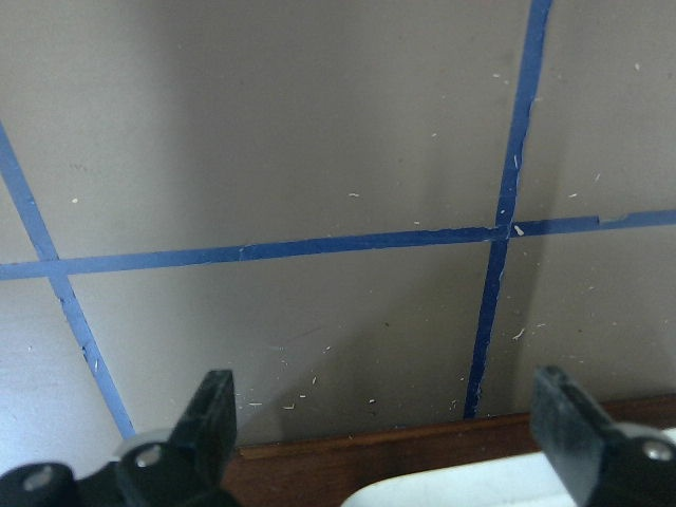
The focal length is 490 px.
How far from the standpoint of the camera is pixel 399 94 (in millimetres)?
223

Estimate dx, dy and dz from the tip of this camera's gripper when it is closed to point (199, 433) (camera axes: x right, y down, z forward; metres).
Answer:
(-0.045, 0.003, -0.047)

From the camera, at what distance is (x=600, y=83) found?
8.97 inches

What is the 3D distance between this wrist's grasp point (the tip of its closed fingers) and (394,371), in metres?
0.17

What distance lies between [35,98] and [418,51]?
0.17 meters

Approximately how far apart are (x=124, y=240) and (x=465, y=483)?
0.652 ft

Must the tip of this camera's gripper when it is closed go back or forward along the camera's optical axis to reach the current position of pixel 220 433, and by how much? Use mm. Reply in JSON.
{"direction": "back", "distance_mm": 30}

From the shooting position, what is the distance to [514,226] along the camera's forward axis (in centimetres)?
26.9

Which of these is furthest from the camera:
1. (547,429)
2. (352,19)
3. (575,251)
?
(575,251)

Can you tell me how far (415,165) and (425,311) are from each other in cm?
9.6

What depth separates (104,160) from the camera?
0.23 meters

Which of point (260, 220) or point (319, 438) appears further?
point (319, 438)

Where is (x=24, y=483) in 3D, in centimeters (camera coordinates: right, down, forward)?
(-5.9, 4.2, 9.0)

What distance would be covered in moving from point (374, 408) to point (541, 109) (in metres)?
0.22

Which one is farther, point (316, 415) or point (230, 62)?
point (316, 415)

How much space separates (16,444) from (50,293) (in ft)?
0.47

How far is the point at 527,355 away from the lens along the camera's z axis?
0.33 meters

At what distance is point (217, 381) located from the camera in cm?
13.3

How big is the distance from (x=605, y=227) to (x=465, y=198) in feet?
0.28

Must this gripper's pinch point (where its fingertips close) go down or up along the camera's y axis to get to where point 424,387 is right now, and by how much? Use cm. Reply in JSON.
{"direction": "down", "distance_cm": 5.3}

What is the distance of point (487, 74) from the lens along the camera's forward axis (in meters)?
0.22

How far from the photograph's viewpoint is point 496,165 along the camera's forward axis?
0.25m

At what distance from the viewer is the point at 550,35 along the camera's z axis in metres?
0.21

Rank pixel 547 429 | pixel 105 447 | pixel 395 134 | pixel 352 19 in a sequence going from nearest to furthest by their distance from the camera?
pixel 547 429 < pixel 352 19 < pixel 395 134 < pixel 105 447

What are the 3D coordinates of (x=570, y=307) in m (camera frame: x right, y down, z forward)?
(0.140, 0.034, 0.307)

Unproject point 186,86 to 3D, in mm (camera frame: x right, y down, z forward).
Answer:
(-69, -72, 213)

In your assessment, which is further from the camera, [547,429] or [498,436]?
[498,436]
